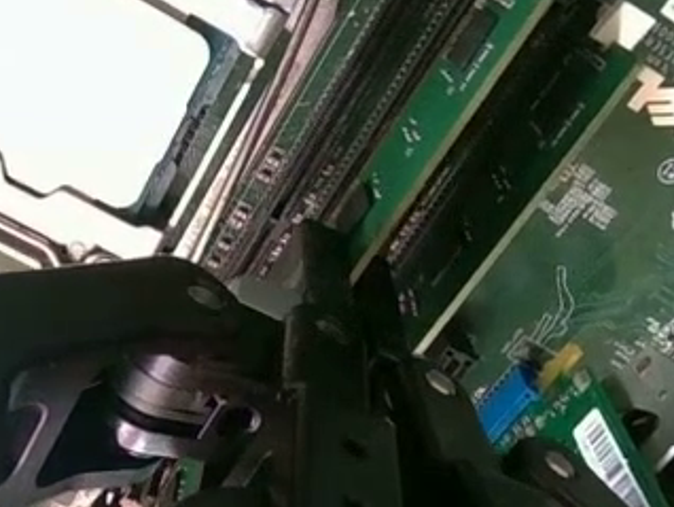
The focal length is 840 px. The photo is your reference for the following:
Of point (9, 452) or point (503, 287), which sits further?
point (503, 287)

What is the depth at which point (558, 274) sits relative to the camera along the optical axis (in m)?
0.183

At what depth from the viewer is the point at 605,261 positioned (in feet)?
0.596

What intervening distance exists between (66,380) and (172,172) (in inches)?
2.99

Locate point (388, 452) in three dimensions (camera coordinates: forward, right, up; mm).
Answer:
(96, 6, -23)

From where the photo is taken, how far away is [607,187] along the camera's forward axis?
0.175 metres

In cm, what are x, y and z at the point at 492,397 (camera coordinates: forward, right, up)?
(19.3, 3.5, -3.3)

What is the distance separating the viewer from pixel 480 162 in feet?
0.545

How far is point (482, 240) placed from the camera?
0.150 meters

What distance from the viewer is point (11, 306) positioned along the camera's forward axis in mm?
92

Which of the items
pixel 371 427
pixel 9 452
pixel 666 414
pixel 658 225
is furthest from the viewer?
pixel 658 225

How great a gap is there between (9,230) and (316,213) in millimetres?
64

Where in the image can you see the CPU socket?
(71, 47)

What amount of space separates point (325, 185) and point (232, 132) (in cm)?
2.2

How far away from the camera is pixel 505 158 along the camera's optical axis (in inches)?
6.24

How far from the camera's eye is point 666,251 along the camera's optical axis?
181 millimetres

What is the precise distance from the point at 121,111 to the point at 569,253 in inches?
3.77

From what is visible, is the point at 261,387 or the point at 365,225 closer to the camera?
the point at 261,387
